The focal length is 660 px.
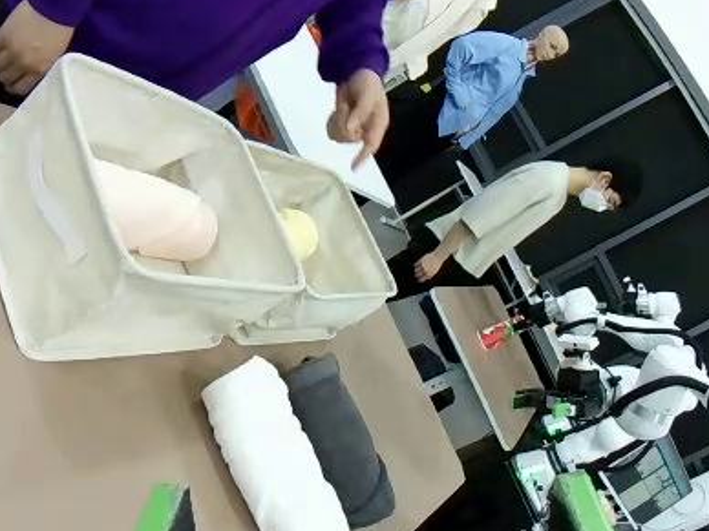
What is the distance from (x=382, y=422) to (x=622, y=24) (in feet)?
13.565

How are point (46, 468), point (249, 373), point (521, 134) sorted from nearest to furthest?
1. point (46, 468)
2. point (249, 373)
3. point (521, 134)

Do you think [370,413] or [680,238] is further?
[680,238]

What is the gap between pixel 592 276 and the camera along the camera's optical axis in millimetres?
4170

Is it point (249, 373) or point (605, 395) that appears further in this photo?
point (605, 395)

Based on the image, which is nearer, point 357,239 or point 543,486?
point 357,239

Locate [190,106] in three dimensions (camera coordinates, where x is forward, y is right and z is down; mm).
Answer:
(657, -168, -165)

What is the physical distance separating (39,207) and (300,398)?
0.377 metres

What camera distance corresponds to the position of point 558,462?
2018 mm

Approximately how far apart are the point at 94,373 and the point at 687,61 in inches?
170.53

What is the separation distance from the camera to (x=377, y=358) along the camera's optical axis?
1117 millimetres

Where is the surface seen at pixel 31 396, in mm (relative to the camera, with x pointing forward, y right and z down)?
(469, -253, 99)

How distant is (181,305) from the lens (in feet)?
1.797

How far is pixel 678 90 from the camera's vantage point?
3.988m

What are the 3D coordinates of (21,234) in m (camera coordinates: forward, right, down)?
(0.496, -0.272, -0.029)

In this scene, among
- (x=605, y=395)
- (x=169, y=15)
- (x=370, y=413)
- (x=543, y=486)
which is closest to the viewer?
(x=169, y=15)

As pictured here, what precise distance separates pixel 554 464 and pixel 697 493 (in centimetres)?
216.9

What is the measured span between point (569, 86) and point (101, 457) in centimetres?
441.0

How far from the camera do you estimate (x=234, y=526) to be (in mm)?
595

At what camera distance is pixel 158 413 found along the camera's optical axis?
587mm

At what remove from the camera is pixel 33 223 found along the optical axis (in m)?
0.493

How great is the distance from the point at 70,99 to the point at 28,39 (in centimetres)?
18.7

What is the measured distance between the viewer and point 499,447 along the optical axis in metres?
2.018
